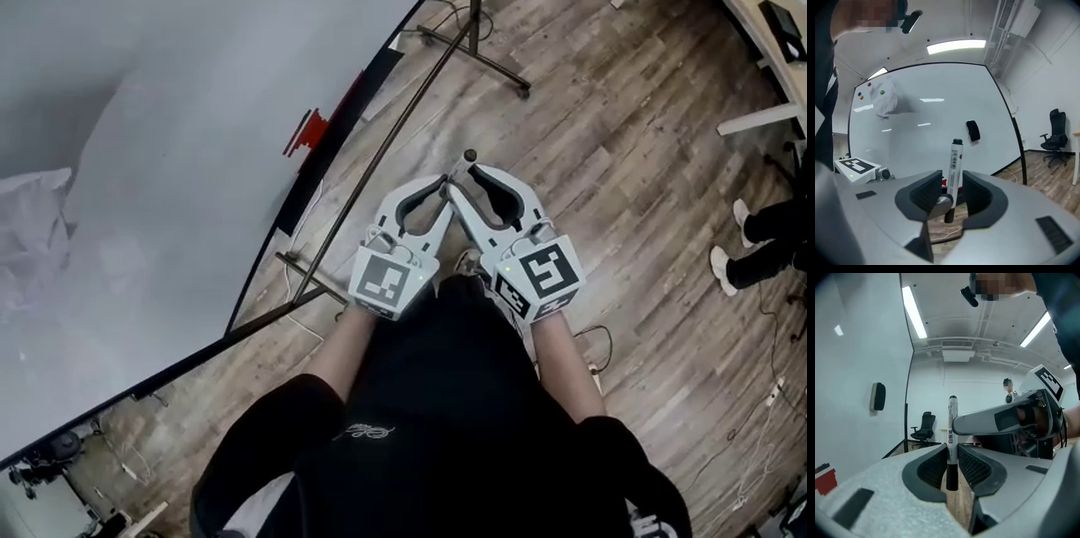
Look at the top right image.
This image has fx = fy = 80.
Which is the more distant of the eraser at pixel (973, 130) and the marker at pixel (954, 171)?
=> eraser
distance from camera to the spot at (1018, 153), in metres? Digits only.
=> 0.460
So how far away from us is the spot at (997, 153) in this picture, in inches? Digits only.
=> 17.1
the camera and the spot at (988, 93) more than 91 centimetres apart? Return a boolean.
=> false
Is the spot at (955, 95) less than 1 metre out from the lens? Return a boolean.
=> true
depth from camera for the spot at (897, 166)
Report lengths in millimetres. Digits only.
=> 349
